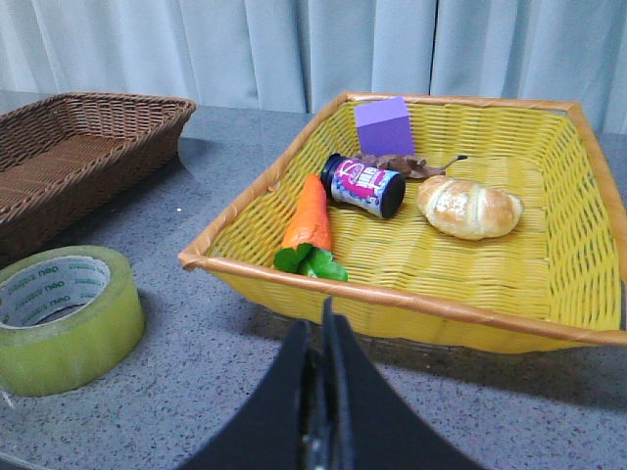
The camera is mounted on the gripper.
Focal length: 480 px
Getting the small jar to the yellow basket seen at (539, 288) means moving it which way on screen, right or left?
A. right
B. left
A
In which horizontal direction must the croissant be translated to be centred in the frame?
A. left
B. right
A
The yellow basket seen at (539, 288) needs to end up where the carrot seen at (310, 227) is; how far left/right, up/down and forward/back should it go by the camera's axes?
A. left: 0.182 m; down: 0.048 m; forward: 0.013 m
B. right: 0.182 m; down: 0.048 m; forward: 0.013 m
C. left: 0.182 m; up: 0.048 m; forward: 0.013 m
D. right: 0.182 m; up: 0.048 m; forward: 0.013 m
C
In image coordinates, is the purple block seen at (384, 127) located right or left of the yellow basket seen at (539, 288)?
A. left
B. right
A
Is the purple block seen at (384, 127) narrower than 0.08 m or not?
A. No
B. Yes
B
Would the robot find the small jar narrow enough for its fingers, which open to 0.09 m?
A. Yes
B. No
A
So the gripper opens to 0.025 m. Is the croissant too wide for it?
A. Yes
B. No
A
